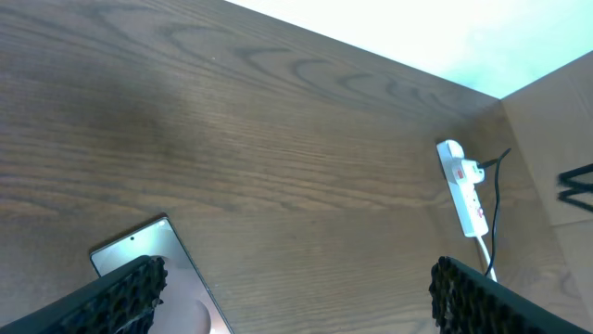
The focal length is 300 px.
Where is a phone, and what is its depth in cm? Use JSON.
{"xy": [188, 314], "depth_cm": 30.0}
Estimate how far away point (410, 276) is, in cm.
48.8
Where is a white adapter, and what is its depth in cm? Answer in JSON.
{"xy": [464, 174], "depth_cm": 59.7}
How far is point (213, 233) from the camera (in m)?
0.350
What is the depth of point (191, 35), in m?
0.432
